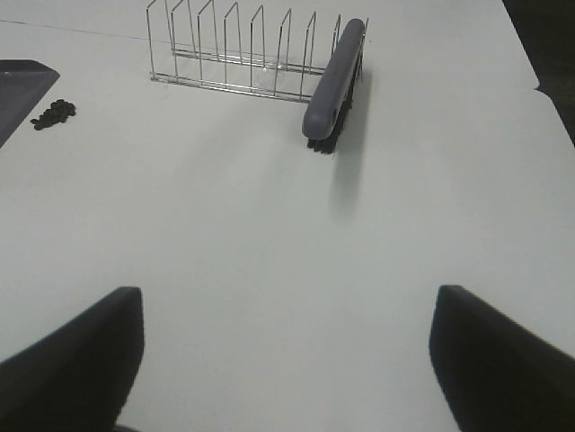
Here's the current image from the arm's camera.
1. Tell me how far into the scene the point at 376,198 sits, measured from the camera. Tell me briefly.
20.4 inches from the camera.
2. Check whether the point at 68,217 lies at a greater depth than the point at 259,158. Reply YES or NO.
NO
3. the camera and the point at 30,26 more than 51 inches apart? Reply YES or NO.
NO
